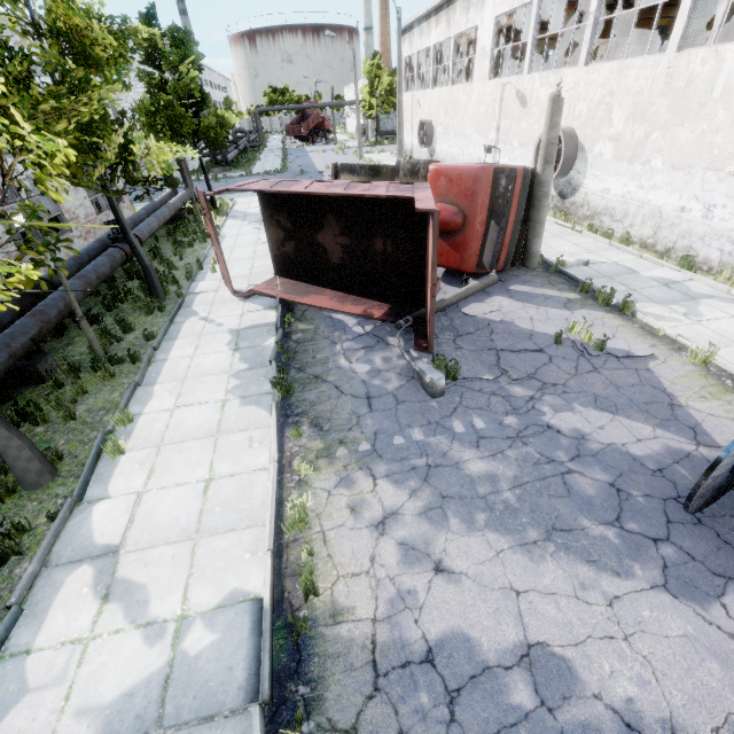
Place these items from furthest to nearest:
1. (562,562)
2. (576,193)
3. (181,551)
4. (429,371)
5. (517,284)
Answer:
(576,193), (517,284), (429,371), (181,551), (562,562)

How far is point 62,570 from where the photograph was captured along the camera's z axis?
191 inches

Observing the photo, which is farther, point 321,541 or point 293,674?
point 321,541

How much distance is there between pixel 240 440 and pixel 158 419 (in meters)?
1.94

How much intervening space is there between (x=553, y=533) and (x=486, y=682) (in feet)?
6.45

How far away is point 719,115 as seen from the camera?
9.96m

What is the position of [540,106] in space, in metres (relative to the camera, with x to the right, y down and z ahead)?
(7.96, -11.95, 16.81)

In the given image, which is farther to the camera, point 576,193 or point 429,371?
point 576,193

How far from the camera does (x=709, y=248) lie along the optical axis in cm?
1075

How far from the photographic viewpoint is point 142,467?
6211mm

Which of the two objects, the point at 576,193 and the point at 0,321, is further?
the point at 576,193

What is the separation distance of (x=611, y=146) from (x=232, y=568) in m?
17.5

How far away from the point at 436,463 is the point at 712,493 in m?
3.50

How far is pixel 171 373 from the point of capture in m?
8.46

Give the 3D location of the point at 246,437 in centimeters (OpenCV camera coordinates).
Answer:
(-218, 127, 662)

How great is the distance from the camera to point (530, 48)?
55.4 feet

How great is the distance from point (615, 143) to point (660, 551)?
14569 millimetres

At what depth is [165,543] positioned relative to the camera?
5.07 meters

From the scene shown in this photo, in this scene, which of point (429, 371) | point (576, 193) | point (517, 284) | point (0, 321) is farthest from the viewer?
point (576, 193)

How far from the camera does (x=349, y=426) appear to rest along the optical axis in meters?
6.69

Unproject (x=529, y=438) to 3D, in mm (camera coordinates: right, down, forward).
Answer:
(2729, 1205, 6172)

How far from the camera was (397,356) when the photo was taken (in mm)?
8430

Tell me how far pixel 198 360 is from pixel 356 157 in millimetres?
39718
